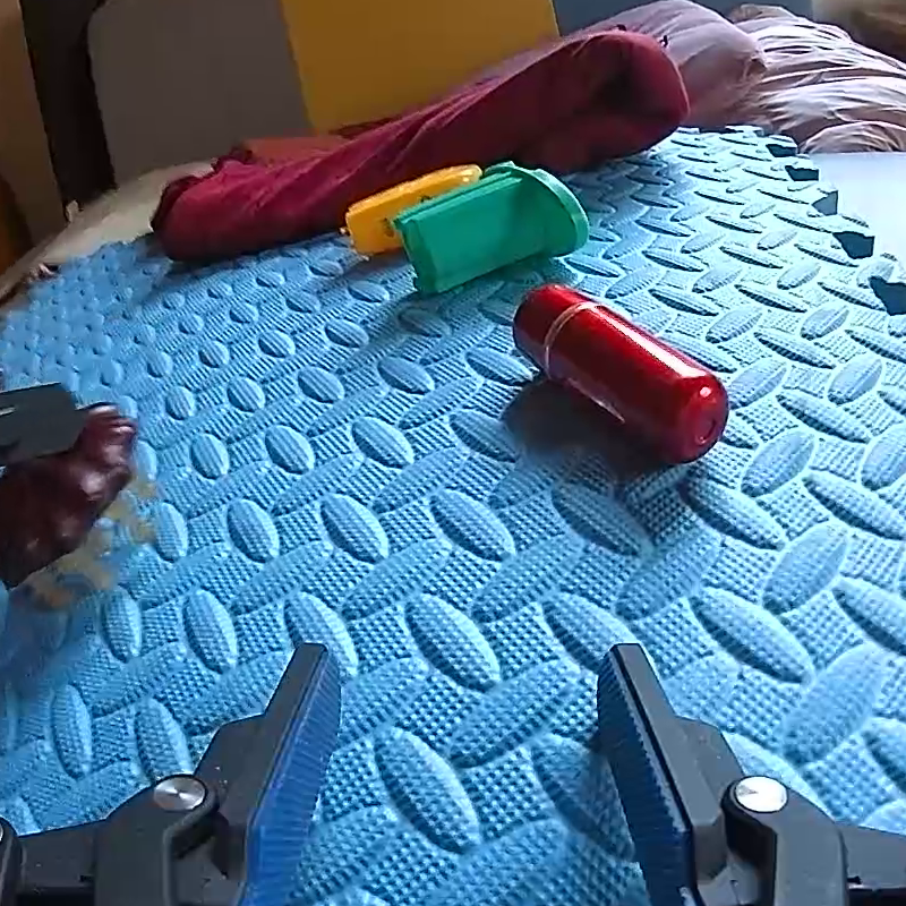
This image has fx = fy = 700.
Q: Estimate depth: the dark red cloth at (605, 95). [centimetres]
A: 31.7
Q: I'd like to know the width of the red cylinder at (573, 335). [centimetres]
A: 2.3
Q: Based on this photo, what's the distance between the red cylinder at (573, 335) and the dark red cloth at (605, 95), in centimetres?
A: 21.2
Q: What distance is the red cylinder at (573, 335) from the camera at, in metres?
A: 0.183
